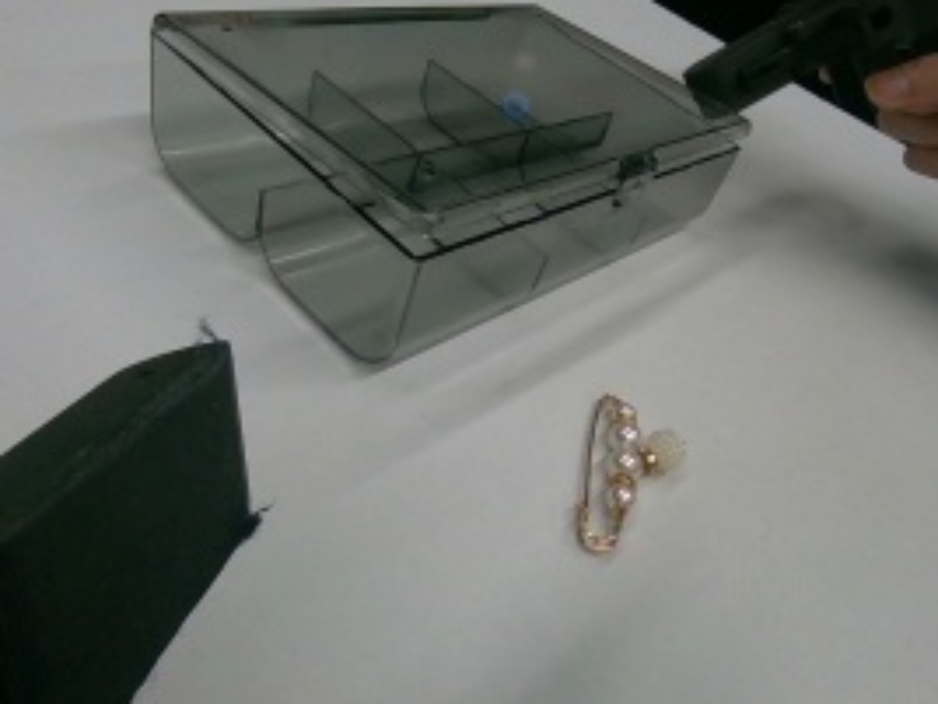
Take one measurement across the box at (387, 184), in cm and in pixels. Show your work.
True span ≈ 20.3 cm
Endpoints: (188, 189), (724, 177)
Span in the image = √((724 - 188)² + (189 - 177)²) = 536 px
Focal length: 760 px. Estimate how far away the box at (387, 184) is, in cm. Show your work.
Distance from the camera = focal length × true span / span in the image = 760 × 20.3 / 536 = 28.8 cm
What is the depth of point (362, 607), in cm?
16.2
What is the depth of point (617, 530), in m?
0.20
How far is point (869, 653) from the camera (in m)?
0.20
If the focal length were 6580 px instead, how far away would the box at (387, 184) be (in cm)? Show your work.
Distance from the camera = focal length × true span / span in the image = 6580 × 20.3 / 536 = 249.2 cm
